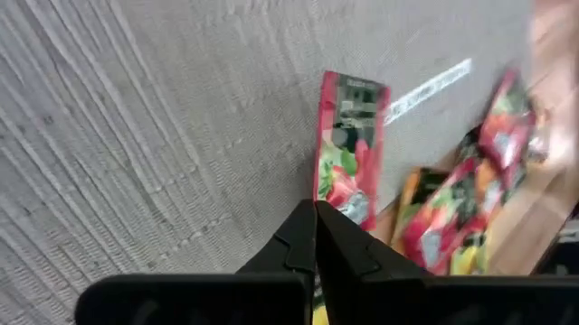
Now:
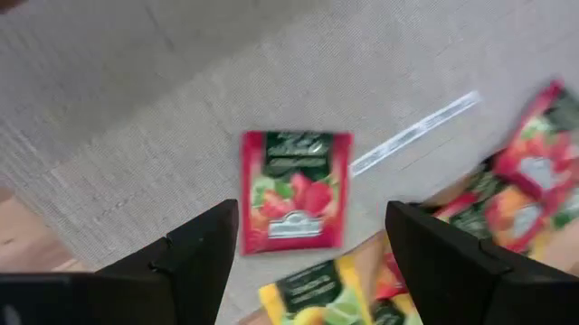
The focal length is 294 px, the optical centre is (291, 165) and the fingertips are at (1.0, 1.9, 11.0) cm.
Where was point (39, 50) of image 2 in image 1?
out of view
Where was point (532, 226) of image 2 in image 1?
[495, 199]
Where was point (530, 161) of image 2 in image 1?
[497, 136]
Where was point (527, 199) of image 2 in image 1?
[494, 173]
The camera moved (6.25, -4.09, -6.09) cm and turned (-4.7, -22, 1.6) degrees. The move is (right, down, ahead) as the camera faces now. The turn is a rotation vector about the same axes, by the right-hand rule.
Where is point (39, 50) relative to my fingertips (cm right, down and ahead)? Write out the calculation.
Same point in image 1: out of view, so can't triangulate
Depth by eye: about 14.1 cm
Right of the camera: about -12.3 cm
Down from the camera: about -5.6 cm
Offset = (right, down, depth) - fingertips = (-12.3, -5.6, 14.1) - (1.0, 1.9, 11.0) = (-13.3, -7.5, 3.1) cm
Between the fingers? no
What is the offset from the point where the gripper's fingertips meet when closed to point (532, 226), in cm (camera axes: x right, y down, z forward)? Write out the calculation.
Same point in image 1: (495, 199)
Lens distortion: small
With the camera's turn undone = (495, 199) rotated by (4.7, 22, -1.6) degrees = (738, 175)
Disparity in x = 738 - 532 = 206 px
Pixels from centre = 738 - 291 = 447 px
Depth = (focal length * move right - pixels from centre * move ahead) / disparity = (294 * 6.25 - 447 * (-6.09)) / 206 = (1837.5 - (-2722.23)) / 206 = 4559.73 / 206 = 22.1 cm
Right of the camera: about 18.4 cm
Down from the camera: about 4.7 cm
Offset = (right, down, depth) - fingertips = (18.4, 4.7, 22.1) - (1.0, 1.9, 11.0) = (17.4, 2.8, 11.1) cm
Between the fingers? no
